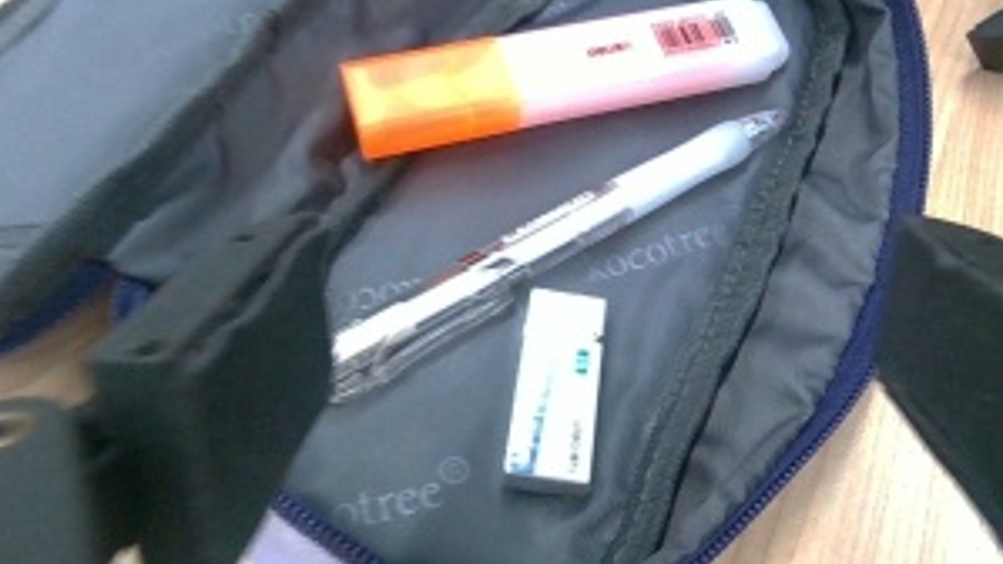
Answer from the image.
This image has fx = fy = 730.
Query: Quick check: width of the white eraser at 561,347 (centimeters)? Tell me briefly.
Result: 1.6 cm
Query: The white eraser at 561,347 — real length (centimeters)? Tell me briefly.
Result: 4.3 cm or so.
Query: how far away is the white eraser at 561,347 from the camera in this shot
Report lengths in centimeters. Tell me briefly.
Result: Close to 16.0 cm.
